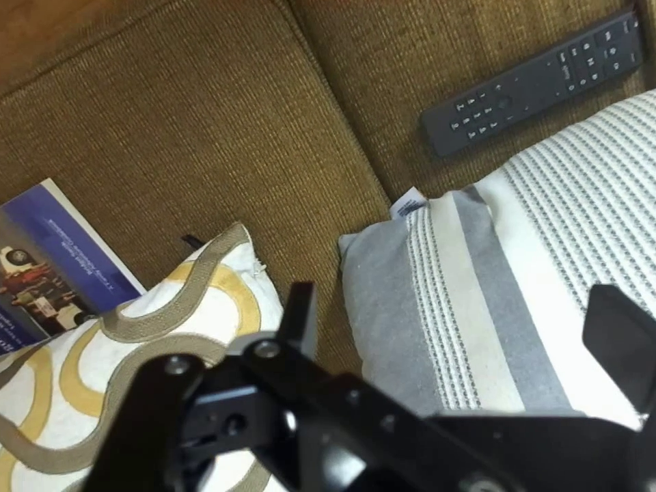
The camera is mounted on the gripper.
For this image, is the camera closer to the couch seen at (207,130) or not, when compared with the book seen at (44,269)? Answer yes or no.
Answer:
Yes.
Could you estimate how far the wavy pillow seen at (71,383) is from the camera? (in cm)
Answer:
I'd estimate 43.2cm.
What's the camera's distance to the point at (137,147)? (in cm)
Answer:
Looks like 45.9cm.
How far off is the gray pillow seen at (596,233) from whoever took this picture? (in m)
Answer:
It's 0.309m away.
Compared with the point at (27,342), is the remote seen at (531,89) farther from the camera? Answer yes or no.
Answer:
No.
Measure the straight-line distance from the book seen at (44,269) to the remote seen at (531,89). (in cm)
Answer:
My estimate is 48.4cm.
